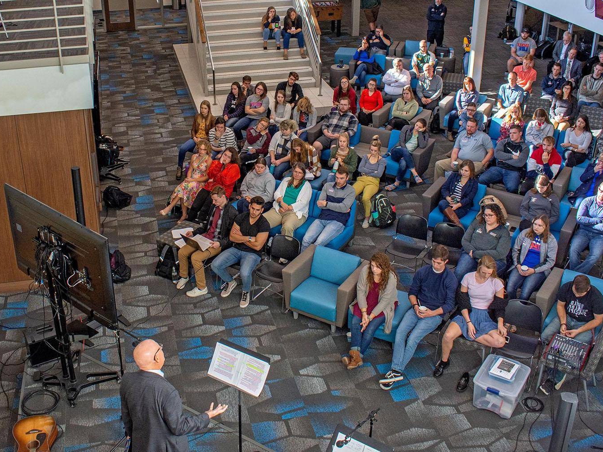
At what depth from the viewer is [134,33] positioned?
70.8ft

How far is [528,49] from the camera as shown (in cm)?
1623

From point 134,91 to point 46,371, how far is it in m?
10.1

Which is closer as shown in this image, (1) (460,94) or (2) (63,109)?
(2) (63,109)

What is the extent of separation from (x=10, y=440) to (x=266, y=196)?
4.57 m

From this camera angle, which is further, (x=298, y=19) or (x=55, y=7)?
(x=298, y=19)

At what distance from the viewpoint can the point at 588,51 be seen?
1722cm

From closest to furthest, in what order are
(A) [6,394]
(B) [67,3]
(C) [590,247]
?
(A) [6,394]
(C) [590,247]
(B) [67,3]

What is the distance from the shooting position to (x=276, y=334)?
795cm

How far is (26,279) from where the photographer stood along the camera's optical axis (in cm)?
879

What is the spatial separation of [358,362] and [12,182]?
4.54m

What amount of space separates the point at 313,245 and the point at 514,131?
3903mm

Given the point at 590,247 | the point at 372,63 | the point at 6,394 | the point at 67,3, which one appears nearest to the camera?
the point at 6,394

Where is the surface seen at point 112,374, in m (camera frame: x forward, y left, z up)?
(7.19, 1.93, -1.51)

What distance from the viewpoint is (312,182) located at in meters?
10.4

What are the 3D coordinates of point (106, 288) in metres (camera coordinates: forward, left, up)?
(5.90, 1.64, -0.52)

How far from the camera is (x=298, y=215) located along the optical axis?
918 centimetres

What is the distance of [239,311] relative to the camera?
837cm

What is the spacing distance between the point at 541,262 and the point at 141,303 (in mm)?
4681

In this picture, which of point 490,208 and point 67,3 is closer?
point 490,208

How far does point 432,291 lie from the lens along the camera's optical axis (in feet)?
24.4

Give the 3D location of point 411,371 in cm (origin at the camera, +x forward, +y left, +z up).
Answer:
(739, -115, -152)

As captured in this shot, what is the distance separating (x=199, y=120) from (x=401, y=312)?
18.0 ft
